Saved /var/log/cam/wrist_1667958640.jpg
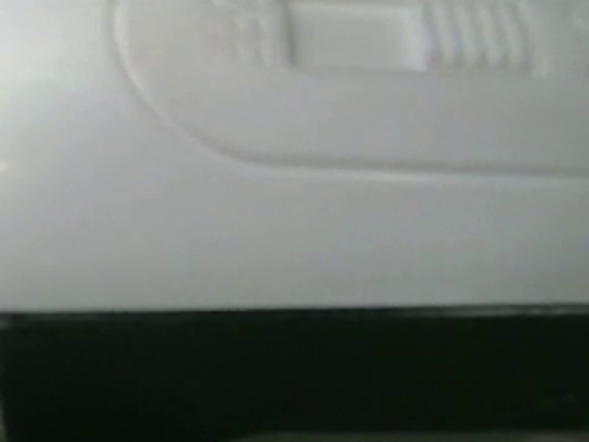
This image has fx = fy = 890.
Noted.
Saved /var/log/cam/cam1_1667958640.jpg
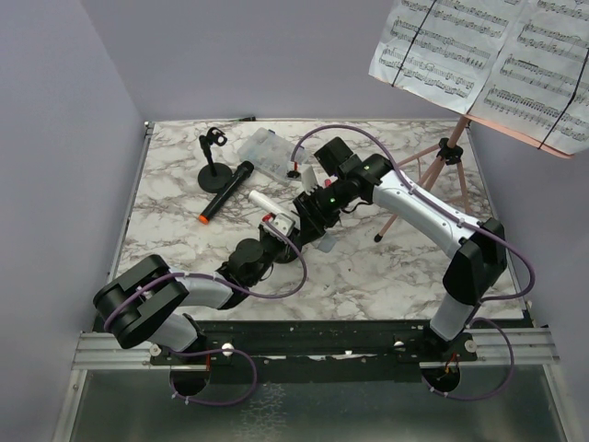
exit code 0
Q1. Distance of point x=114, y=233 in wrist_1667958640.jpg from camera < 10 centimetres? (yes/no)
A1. Yes.

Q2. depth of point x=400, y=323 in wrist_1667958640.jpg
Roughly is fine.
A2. Roughly 6 centimetres.

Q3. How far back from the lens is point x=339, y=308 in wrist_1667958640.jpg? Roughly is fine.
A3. Estimated at 6 centimetres.

